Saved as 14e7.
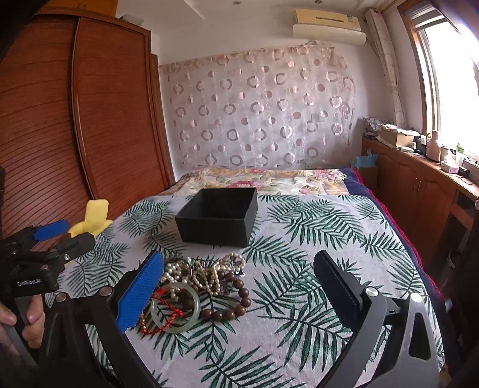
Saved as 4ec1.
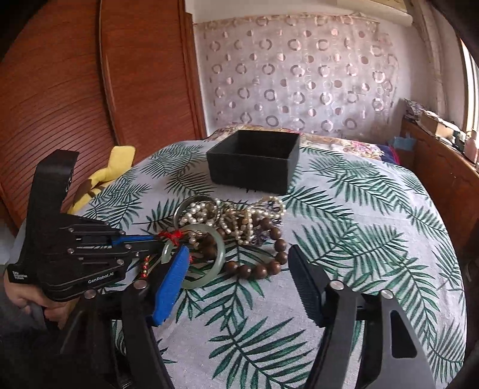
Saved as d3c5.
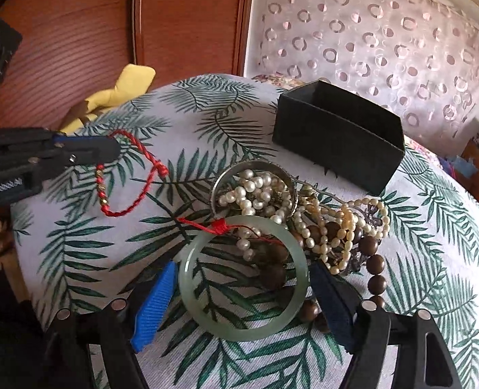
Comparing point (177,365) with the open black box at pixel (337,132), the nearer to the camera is point (177,365).
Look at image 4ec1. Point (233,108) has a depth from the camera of 6.9 ft.
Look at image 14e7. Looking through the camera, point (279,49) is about 5.0 ft away.
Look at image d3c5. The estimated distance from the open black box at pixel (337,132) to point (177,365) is 0.7 ft.
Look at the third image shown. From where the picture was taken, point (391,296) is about 0.4 ft away.
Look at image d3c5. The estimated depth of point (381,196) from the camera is 0.6 ft.
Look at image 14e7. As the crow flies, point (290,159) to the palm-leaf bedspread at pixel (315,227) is 6.3 ft.
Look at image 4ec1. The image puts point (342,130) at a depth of 5.7 ft.
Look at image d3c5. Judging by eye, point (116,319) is 0.2 ft from the camera.
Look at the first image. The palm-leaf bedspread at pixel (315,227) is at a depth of 1.1 ft.
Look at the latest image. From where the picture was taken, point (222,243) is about 0.4 ft away.
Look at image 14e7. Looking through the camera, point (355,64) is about 4.5 ft away.
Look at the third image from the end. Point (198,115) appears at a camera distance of 6.8 ft.
